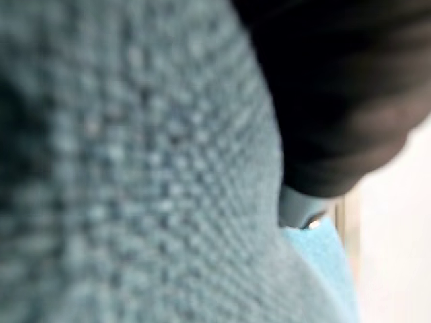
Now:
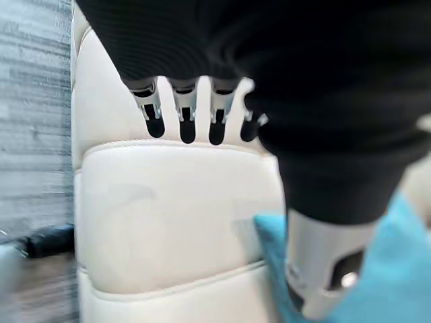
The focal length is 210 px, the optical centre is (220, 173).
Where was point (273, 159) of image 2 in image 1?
[161, 102]
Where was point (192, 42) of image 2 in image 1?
moved
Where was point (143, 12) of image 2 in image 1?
moved
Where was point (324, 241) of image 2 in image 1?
moved
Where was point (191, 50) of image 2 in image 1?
moved
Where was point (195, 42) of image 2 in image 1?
moved
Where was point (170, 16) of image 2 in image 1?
moved
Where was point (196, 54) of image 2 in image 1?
moved
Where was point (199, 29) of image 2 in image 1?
moved
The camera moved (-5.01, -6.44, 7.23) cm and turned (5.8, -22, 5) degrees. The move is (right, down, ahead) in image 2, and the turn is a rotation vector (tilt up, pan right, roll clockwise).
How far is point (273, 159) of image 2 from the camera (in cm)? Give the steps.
Same point in image 1: (161, 102)
Lens distortion: small
With the camera's turn undone = (161, 102) rotated by (-5.8, 22, -5) degrees = (239, 129)
Disparity in x = 239 − 273 = -34 px
Pixels from centre = 239 − 220 = 19 px
Depth = (focal length × move right − pixels from centre × move ahead) / disparity = (210 × (-5.01) − 19 × 7.23) / (-34) = (-1052.1 − 137.37) / (-34) = -1189.47 / (-34) = 35.0 cm
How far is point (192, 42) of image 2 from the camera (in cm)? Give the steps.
Same point in image 1: it moved, so can't triangulate
Estimated depth ≈ 6.5 cm
